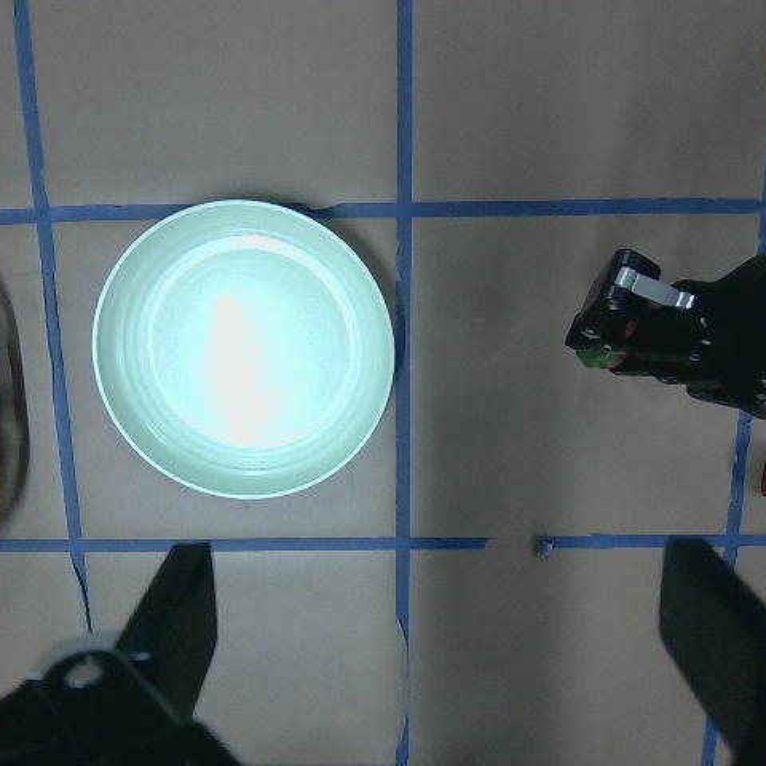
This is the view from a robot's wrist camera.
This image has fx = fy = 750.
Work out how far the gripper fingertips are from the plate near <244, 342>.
361 mm
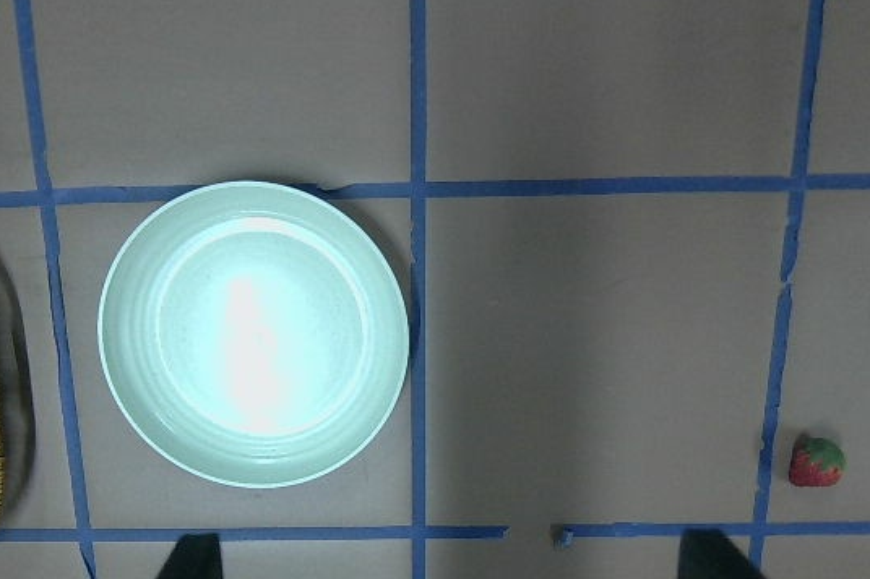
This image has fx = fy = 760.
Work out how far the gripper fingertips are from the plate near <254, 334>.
356 mm
